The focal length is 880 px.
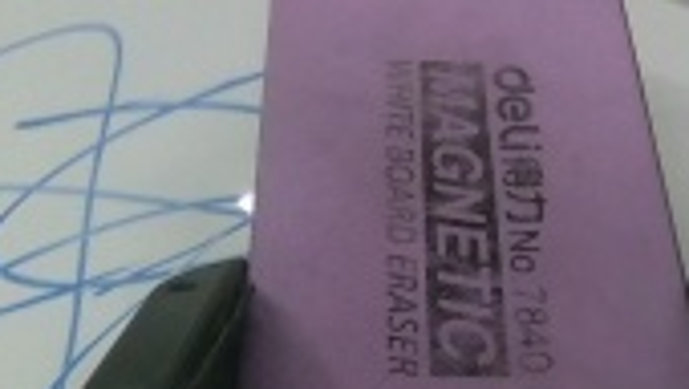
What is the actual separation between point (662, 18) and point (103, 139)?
0.116 metres

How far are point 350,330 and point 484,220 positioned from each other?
0.020 m

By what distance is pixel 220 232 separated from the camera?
0.166 m

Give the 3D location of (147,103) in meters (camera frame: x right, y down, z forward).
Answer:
(-0.041, -0.018, 0.188)

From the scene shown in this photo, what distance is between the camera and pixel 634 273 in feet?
0.310

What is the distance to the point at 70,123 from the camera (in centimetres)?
18.8

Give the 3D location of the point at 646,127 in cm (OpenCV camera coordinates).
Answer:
(3.8, -0.8, 10.9)

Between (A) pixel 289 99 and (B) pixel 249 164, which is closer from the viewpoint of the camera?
(A) pixel 289 99

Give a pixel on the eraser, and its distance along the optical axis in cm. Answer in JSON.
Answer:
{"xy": [464, 289], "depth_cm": 9.4}

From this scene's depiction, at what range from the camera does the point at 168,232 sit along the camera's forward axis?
0.168 metres

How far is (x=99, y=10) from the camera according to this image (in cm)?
20.8

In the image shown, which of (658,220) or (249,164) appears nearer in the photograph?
(658,220)

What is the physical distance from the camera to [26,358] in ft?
0.512

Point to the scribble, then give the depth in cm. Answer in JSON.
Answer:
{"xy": [58, 200], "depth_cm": 17.7}

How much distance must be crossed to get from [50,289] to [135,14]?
7.1 cm

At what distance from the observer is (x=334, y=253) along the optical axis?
0.320 ft

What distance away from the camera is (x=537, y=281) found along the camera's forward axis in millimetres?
94

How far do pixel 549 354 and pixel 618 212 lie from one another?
0.78 inches

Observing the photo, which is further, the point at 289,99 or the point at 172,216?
the point at 172,216
